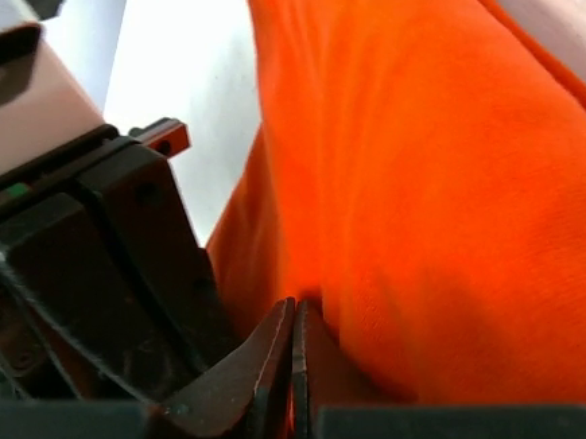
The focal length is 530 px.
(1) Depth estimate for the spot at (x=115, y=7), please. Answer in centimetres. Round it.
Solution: Approximately 64 centimeters.
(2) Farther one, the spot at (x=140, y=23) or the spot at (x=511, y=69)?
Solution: The spot at (x=140, y=23).
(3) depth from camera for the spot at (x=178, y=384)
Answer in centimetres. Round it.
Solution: Approximately 15 centimeters.
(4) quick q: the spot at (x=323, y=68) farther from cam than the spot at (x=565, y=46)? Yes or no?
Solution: Yes.
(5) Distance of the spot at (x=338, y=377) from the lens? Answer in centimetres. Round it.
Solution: Approximately 9 centimeters.
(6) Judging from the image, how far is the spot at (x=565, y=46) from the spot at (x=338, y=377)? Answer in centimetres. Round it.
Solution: Approximately 8 centimeters.
